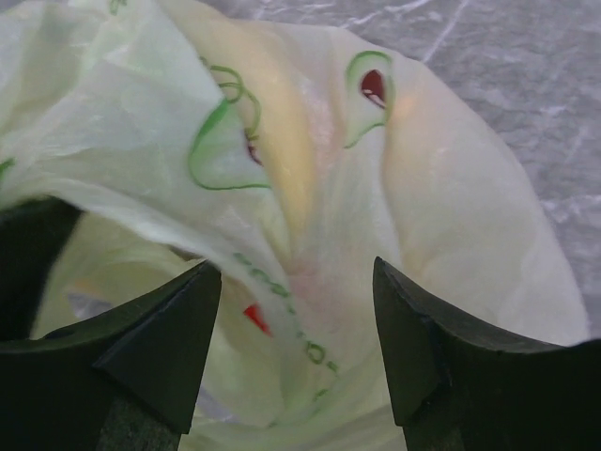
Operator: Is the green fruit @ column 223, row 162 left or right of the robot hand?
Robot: Left
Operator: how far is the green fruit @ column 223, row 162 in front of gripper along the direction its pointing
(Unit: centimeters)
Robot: 3.2 cm
